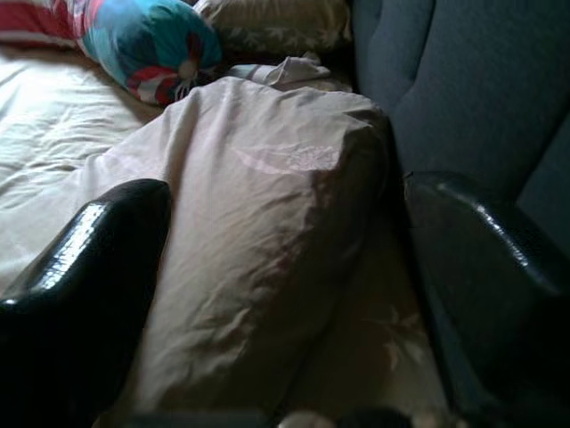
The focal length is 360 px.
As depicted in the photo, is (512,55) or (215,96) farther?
(215,96)

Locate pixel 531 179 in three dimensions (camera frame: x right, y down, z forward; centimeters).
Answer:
(15.0, -1.8, 21.5)

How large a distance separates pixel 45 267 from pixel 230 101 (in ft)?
1.651

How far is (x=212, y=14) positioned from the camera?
78.3 cm

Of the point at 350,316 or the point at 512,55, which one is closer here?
the point at 512,55

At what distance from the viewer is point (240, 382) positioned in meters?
0.254

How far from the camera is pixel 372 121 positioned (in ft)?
1.531

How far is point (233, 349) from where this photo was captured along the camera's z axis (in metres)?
0.256

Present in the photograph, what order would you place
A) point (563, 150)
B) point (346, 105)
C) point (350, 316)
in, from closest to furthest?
point (563, 150), point (350, 316), point (346, 105)

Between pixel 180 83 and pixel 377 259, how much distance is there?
0.508m

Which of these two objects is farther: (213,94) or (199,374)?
(213,94)

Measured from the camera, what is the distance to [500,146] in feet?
0.800

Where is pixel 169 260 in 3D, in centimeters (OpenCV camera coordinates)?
(-9.6, 4.2, 29.4)

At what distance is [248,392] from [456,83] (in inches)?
12.04

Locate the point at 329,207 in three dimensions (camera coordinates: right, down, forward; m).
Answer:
(0.045, -0.003, 0.364)

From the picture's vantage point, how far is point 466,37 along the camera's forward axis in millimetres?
293

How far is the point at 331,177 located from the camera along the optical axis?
37.6 centimetres

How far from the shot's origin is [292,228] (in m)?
0.328

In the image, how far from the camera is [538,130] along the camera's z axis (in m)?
0.209

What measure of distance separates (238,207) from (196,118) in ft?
0.732

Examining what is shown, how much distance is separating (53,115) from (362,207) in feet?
2.259

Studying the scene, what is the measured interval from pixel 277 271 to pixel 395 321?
0.165m

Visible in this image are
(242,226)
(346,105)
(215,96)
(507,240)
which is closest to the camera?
(507,240)
